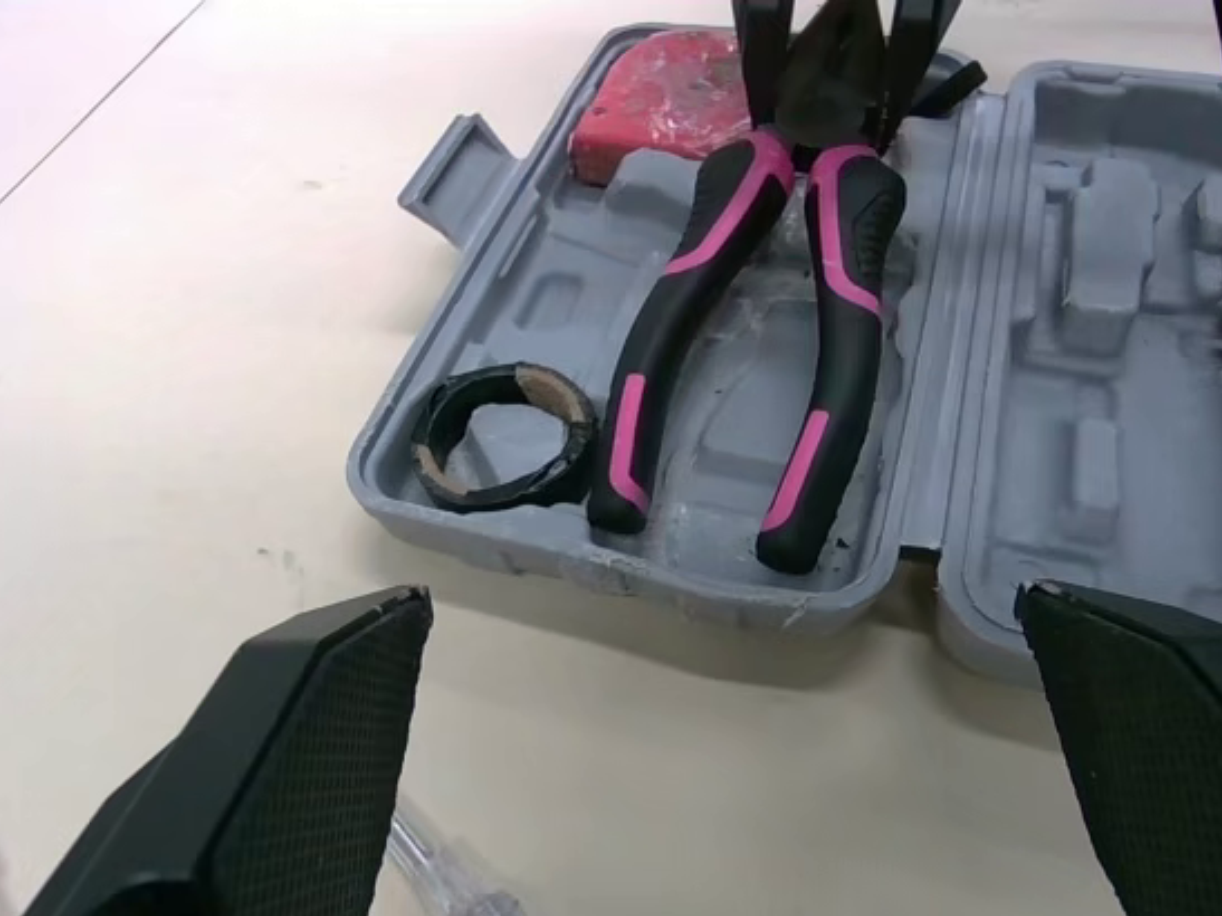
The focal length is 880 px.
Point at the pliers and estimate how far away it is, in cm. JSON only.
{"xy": [832, 94], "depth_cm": 20.6}
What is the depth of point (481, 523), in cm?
18.1
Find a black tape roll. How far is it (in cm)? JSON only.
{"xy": [506, 385], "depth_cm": 20.7}
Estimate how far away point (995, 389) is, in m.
0.192
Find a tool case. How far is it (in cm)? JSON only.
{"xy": [1066, 434], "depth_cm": 20.1}
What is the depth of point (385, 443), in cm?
19.7
